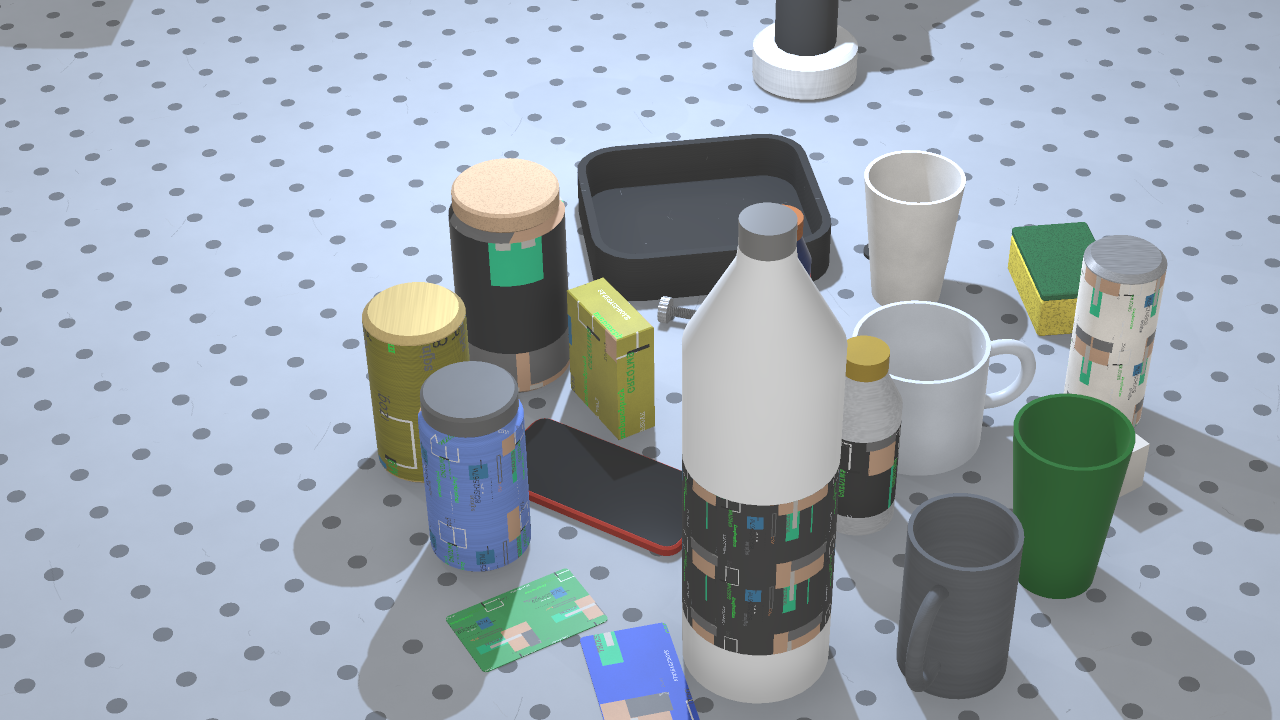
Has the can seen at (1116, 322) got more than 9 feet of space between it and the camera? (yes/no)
No.
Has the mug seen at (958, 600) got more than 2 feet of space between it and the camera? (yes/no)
Yes.
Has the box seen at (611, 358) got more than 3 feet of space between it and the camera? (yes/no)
Yes.
